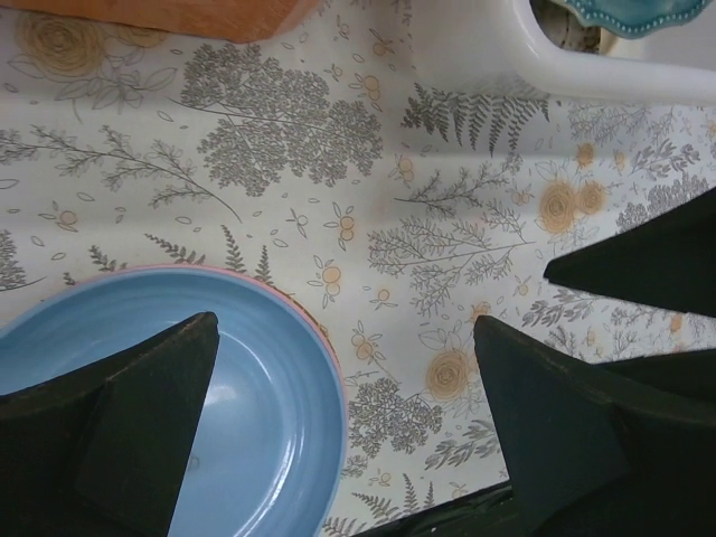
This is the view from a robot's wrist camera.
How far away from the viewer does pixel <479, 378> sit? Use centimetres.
about 35.8 cm
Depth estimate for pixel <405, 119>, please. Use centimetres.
about 30.9 cm
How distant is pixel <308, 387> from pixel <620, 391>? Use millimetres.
about 208 mm
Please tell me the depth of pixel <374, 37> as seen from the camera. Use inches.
about 11.6 in
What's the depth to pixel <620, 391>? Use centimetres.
about 8.2 cm
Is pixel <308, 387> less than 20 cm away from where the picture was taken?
nope
